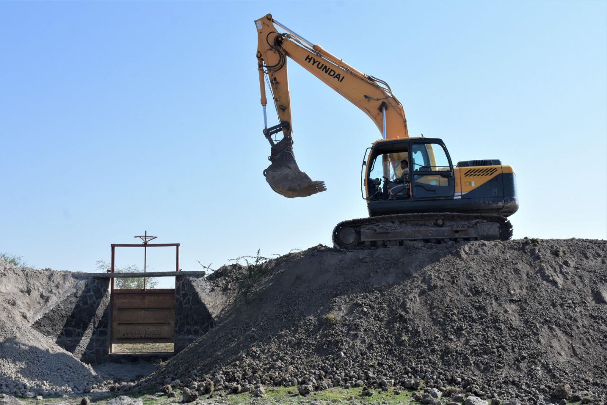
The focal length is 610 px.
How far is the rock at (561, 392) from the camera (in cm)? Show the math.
Opposite edges: (553, 391), (571, 391)
Actual span: about 25.1 cm
Apparent span = 571 - 553 = 18 px
Depth = focal length * actual span / apparent span = 610 * 25.1 / 18 = 850.6 cm
